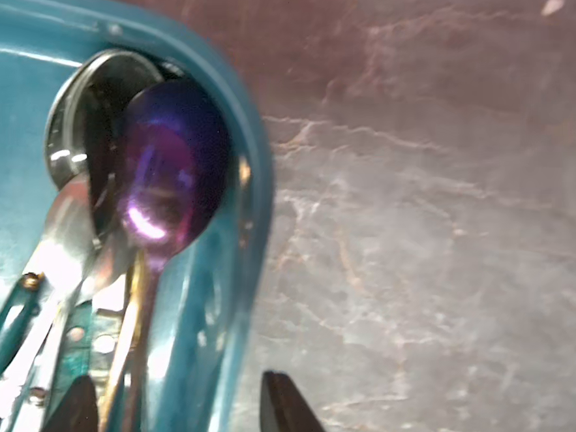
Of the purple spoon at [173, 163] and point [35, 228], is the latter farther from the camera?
yes
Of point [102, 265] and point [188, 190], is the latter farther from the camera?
no
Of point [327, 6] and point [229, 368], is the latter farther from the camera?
no
